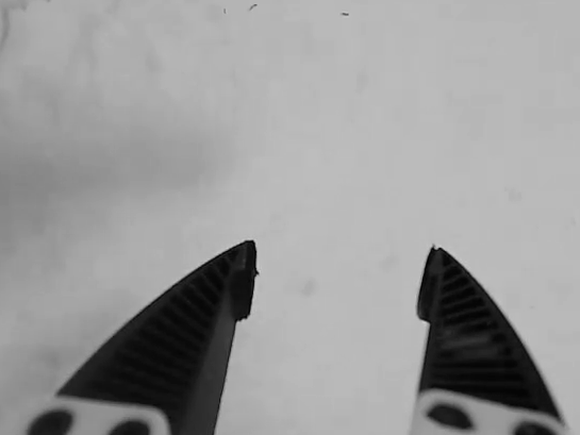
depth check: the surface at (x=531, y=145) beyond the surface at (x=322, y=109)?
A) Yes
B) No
A
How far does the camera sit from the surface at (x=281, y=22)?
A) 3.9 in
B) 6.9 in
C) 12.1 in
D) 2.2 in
B
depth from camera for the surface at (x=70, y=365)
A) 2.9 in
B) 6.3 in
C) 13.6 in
B
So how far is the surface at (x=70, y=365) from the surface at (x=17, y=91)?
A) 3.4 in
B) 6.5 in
A
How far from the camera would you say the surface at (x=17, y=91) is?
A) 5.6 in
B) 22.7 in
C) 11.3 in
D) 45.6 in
A
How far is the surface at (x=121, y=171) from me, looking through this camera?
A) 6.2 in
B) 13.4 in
A
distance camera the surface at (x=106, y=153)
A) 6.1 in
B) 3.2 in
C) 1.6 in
A
